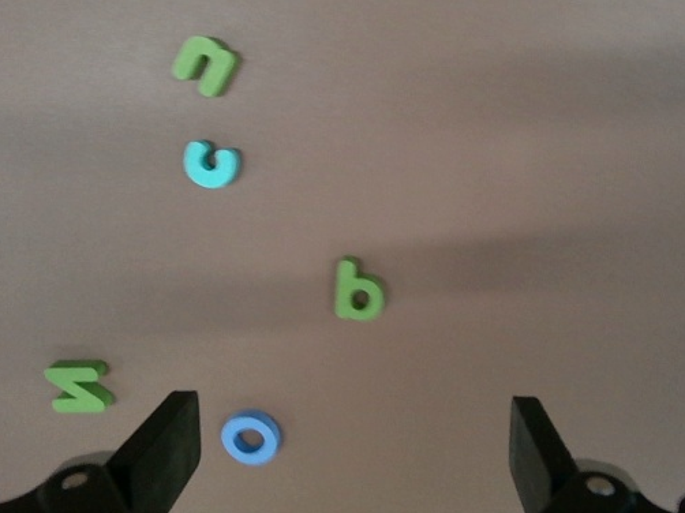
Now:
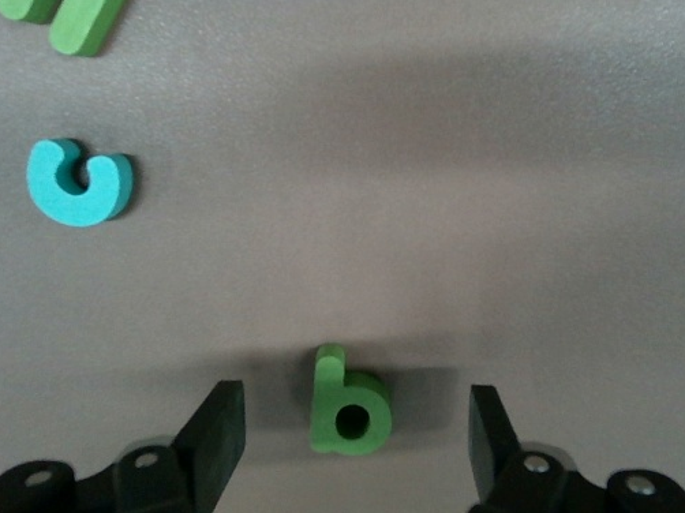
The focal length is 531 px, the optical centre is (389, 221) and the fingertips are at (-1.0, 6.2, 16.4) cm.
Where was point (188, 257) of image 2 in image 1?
[269, 205]
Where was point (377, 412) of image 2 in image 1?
[375, 294]
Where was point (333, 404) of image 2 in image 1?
[349, 288]
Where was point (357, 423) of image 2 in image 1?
[364, 302]
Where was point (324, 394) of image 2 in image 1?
[344, 283]
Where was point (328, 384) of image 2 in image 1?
[346, 277]
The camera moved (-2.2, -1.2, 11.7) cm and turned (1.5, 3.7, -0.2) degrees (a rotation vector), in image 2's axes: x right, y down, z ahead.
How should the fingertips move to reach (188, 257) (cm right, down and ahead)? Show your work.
In image 1: (269, 205)
Lens distortion: small
With the camera's turn undone = (269, 205) rotated by (-1.5, -3.7, 0.2) degrees = (232, 218)
Parallax in x = 232 - 188 = 44 px
Pixels from centre = 232 - 389 = -157 px
Depth = (focal length × move right - pixels from centre × move ahead) / parallax = (531 × (-2.2) - (-157) × 11.7) / 44 = (-1168.2 - (-1836.9)) / 44 = 668.7 / 44 = 15.2 cm
Right of the camera = (x - centre x) × depth / focal length = (188 - 389) × 15.2 / 531 = -5.8 cm
Down from the camera = (y - centre y) × depth / focal length = (257 - 221) × 15.2 / 531 = 1.0 cm
Offset = (right, down, depth) - fingertips = (-5.8, 1.0, 15.2) - (-1.0, 6.2, 16.4) = (-4.8, -5.2, -1.2) cm
Between the fingers? no
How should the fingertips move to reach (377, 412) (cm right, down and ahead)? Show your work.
In image 1: (375, 294)
Lens distortion: small
With the camera's turn undone = (375, 294) rotated by (-1.5, -3.7, 0.2) degrees = (340, 308)
Parallax in y = 308 - 412 = -104 px
Pixels from centre = 308 - 221 = 87 px
Depth = (focal length × move down - pixels from centre × move ahead) / parallax = (531 × (-1.2) - 87 × 11.7) / (-104) = (-637.2 - 1017.9) / (-104) = -1655.1 / (-104) = 15.9 cm
Right of the camera = (x - centre x) × depth / focal length = (377 - 389) × 15.9 / 531 = -0.4 cm
Down from the camera = (y - centre y) × depth / focal length = (412 - 221) × 15.9 / 531 = 5.7 cm
Offset = (right, down, depth) - fingertips = (-0.4, 5.7, 15.9) - (-1.0, 6.2, 16.4) = (0.6, -0.5, -0.5) cm
Between the fingers? yes
